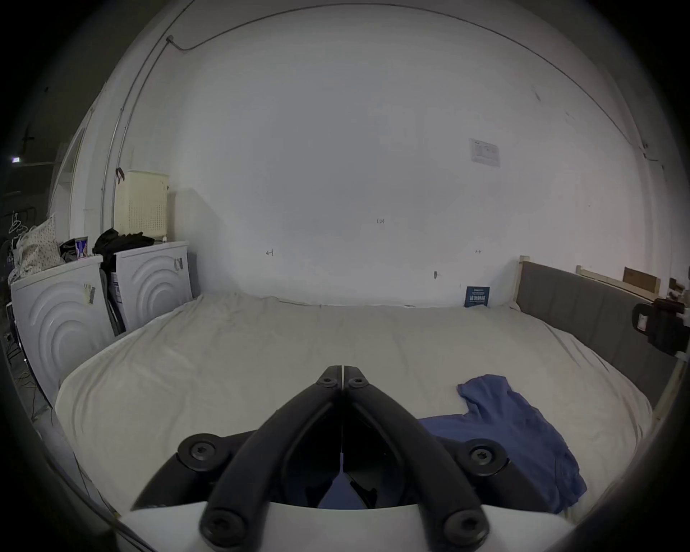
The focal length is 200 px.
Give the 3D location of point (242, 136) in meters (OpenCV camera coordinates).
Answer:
(-0.686, -0.932, 1.038)

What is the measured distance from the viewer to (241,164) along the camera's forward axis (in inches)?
42.63

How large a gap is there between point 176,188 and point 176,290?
2.744 feet

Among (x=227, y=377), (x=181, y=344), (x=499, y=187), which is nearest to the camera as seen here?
(x=227, y=377)

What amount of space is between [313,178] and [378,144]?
16.75 inches

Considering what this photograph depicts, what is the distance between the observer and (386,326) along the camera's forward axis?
0.842 m

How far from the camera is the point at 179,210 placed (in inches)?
46.74

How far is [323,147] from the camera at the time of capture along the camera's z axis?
1.029 metres

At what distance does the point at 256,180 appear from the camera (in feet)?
3.608

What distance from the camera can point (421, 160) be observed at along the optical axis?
999 millimetres

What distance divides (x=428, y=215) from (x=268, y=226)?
3.072ft

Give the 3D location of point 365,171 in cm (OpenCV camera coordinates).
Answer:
(11.1, -58.8, 104.3)

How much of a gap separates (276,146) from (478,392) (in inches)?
58.51

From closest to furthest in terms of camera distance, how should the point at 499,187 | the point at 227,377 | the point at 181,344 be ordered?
the point at 227,377 < the point at 181,344 < the point at 499,187

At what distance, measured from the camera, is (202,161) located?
1.094m

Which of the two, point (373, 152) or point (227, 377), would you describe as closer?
point (227, 377)

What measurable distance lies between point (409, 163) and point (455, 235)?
489mm

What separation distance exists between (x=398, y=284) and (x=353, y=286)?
0.262 m

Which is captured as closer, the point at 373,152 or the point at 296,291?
the point at 373,152

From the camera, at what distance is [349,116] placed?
971 millimetres

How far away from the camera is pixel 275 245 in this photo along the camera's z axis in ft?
3.852

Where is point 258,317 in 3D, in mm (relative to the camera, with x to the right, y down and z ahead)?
(-389, 182, 852)

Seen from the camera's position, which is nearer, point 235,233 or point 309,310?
point 309,310
